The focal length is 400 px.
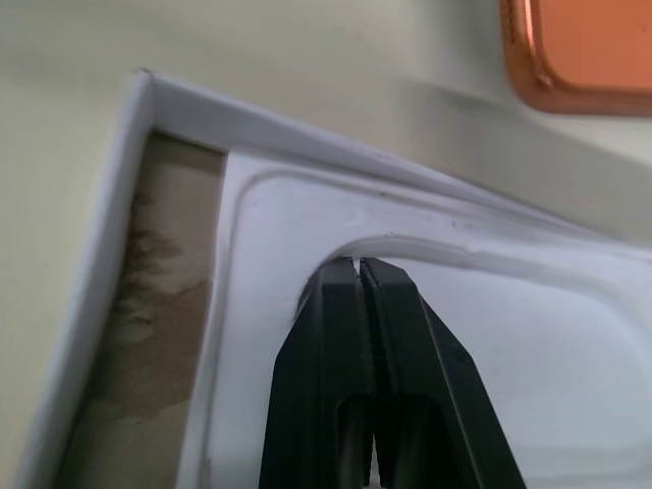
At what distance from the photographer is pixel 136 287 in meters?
0.082

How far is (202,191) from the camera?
92 mm

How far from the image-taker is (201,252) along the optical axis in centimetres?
8.9

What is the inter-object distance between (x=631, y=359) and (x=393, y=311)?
117mm

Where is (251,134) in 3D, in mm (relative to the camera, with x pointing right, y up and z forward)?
(-16, 26, 94)

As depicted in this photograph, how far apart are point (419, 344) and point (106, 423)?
0.059 m

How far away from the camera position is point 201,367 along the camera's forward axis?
8.1 centimetres

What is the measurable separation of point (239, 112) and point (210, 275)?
3.7 centimetres

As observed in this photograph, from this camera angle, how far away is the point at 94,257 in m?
0.071

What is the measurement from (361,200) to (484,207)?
0.043 metres

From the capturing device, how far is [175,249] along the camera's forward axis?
88 millimetres

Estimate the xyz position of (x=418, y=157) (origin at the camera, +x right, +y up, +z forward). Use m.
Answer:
(0.032, 0.028, 0.131)

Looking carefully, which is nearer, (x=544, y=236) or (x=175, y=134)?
(x=175, y=134)

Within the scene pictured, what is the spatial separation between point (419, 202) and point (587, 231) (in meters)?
0.068

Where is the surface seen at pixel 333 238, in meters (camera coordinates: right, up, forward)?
(0.003, 0.001, 0.100)

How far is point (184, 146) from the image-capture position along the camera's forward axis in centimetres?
9.4

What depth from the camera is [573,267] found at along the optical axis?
0.132 metres

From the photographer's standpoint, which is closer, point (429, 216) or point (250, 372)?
point (250, 372)

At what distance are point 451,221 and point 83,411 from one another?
0.332 feet

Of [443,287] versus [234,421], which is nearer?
[234,421]

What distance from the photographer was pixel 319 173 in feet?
0.337
